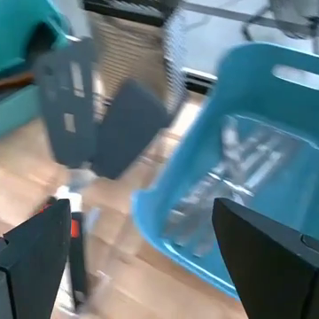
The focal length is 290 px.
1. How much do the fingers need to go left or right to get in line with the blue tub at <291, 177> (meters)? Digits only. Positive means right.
+0.214
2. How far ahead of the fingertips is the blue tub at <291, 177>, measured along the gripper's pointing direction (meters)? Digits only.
0.247
